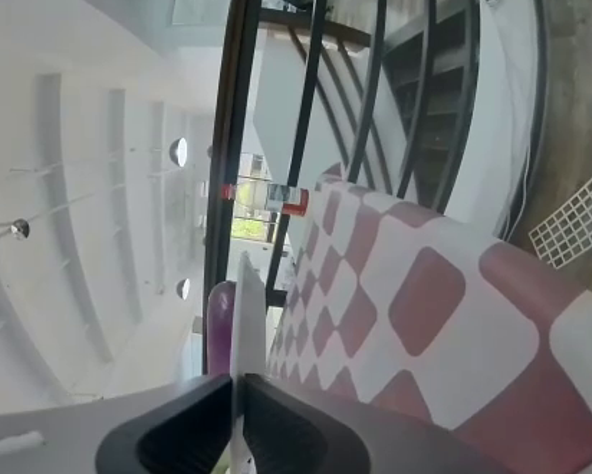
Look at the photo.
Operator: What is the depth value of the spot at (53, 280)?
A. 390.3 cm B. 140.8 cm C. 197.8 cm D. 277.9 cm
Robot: C
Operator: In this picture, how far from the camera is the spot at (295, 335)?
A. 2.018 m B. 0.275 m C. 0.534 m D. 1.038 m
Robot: C
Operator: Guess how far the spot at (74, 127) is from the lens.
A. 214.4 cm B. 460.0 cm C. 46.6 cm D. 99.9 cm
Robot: A
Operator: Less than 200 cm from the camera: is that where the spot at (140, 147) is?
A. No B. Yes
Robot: A
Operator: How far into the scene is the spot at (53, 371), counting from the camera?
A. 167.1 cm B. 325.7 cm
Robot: A
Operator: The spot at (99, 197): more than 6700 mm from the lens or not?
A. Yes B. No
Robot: B
